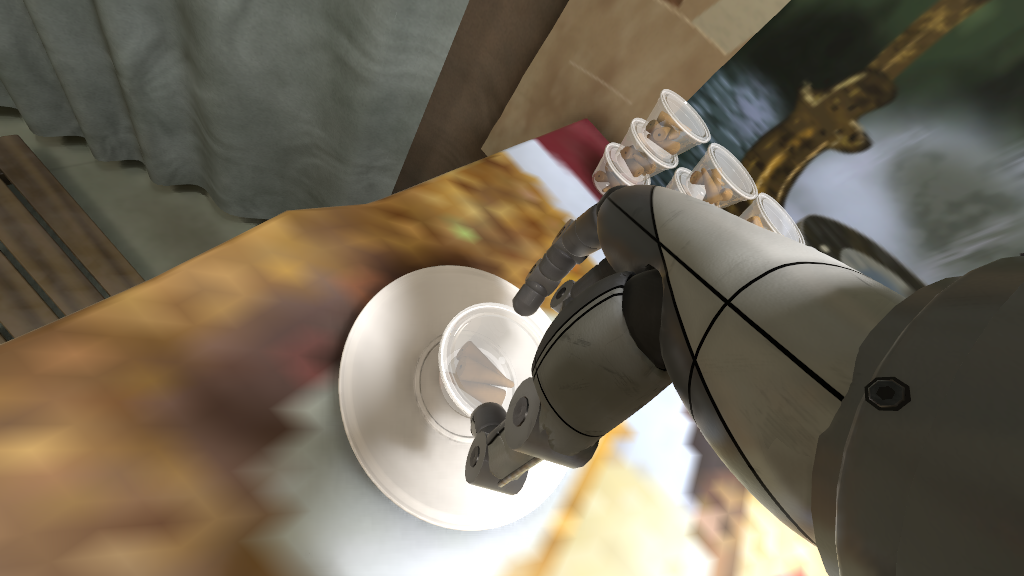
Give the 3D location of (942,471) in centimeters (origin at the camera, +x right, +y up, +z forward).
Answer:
(4.0, -1.7, 3.4)

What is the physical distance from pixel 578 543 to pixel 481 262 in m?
0.194

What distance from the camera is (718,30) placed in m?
0.386

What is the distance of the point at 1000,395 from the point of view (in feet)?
0.106

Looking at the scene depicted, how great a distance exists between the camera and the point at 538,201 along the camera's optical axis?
0.356m

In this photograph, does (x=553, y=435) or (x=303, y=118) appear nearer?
(x=553, y=435)

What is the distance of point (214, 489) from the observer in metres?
0.151

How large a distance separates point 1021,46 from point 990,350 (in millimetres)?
485

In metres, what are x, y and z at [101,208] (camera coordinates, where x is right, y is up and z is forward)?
(-0.870, 0.169, 0.776)

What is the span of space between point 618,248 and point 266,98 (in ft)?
2.485

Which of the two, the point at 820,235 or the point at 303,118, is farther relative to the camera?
the point at 303,118

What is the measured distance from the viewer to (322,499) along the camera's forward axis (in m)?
0.167

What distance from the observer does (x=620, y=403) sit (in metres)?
0.089

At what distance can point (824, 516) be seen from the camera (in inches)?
1.88

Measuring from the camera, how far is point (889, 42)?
32.7 cm

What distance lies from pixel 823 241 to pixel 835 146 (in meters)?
0.107

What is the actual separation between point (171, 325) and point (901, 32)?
1.882ft

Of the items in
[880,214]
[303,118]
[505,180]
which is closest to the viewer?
[505,180]

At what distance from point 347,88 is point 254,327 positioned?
21.11 inches

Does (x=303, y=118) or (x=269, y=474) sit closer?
(x=269, y=474)

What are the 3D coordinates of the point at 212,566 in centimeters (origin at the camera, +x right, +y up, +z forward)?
(-11.5, -10.7, 14.1)

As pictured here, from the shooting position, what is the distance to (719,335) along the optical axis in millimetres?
62

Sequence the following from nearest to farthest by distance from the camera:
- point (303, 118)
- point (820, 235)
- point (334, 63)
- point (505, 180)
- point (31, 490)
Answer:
point (31, 490) → point (505, 180) → point (820, 235) → point (334, 63) → point (303, 118)
